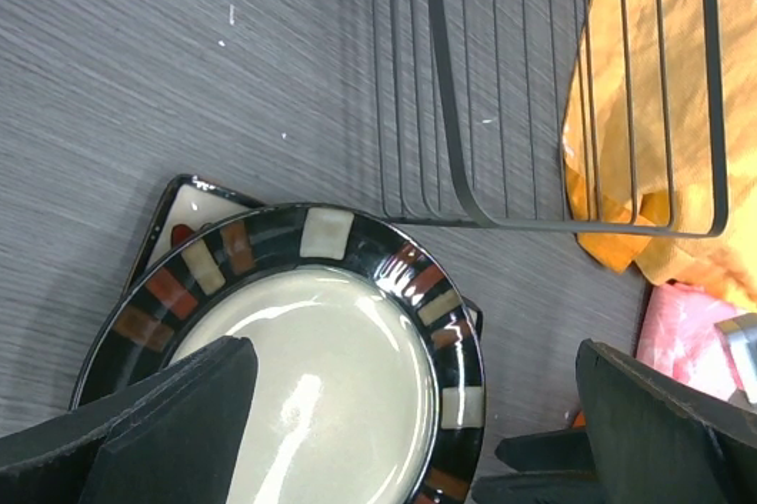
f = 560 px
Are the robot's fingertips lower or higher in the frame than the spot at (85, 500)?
Higher.
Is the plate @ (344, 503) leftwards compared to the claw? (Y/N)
Y.
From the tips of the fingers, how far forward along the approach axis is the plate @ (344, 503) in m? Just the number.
0.025
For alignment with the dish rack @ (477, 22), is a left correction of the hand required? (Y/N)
N.
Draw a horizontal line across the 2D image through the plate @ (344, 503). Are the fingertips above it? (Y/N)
Y.
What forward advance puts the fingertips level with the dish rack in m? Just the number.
0.323
